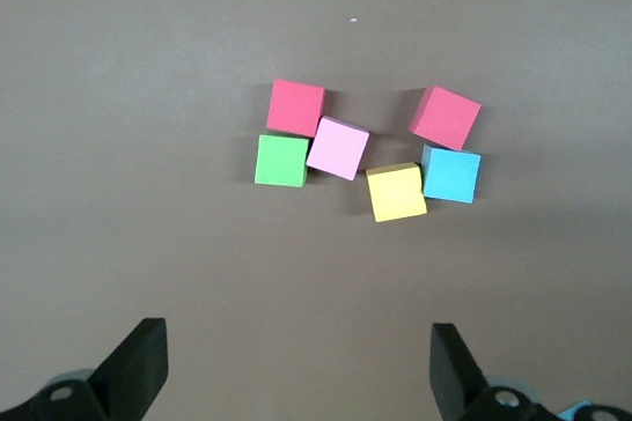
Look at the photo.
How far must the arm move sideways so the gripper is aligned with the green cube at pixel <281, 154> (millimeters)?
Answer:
46 millimeters to the left
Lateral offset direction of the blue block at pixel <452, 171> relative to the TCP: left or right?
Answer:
right
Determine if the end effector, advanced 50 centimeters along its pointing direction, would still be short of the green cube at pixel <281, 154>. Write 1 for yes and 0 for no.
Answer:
0
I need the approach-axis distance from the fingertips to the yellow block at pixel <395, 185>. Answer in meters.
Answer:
approximately 0.382 meters
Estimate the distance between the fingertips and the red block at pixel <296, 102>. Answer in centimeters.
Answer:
approximately 40.1 centimeters
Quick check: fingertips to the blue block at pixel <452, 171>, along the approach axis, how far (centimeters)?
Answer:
approximately 37.6 centimeters
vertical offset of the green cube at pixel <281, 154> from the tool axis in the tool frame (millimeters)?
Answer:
55 millimeters up
